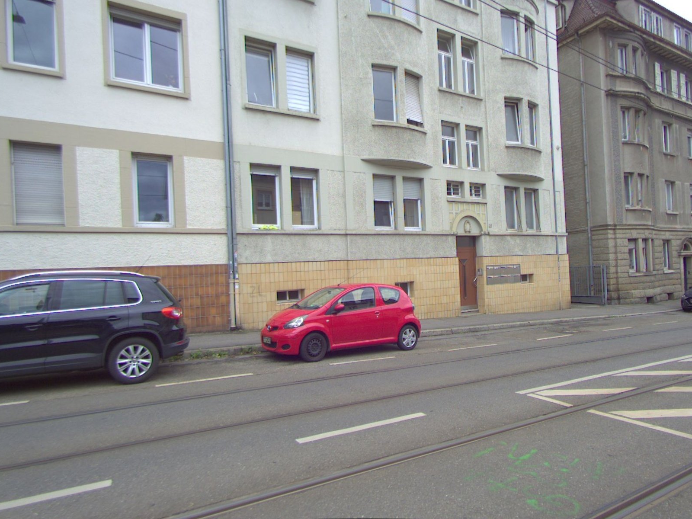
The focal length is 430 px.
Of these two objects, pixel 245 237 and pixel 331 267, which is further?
pixel 331 267

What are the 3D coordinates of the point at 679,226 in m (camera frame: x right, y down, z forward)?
(19.57, -1.83, 24.05)

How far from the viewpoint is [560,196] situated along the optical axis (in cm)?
1805

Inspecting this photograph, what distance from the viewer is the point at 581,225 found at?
2132 cm

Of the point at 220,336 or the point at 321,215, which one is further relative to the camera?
the point at 321,215

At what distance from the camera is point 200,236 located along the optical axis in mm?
10908

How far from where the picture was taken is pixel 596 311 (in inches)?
622

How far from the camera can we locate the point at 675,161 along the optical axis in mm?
24149

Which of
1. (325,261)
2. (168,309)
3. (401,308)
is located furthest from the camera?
(325,261)

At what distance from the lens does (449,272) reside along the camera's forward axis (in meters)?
14.7

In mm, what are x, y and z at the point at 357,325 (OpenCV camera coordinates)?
(249, 1284, 8699)

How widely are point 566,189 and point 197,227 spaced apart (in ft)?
63.1

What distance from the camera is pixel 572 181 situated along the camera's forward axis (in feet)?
71.3

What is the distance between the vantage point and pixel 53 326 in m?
6.23

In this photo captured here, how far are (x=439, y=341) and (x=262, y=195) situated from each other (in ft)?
33.0

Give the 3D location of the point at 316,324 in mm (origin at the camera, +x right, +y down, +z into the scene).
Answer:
(-550, 1197, 8197)

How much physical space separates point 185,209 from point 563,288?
15.3m

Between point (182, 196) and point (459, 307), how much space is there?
9.88m

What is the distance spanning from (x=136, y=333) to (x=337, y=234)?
22.6 ft

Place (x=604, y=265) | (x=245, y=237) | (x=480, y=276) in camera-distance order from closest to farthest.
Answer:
(x=245, y=237) < (x=480, y=276) < (x=604, y=265)

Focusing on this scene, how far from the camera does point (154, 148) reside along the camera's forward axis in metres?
10.5

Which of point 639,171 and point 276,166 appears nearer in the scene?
point 276,166

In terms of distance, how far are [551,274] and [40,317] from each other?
17.1 metres
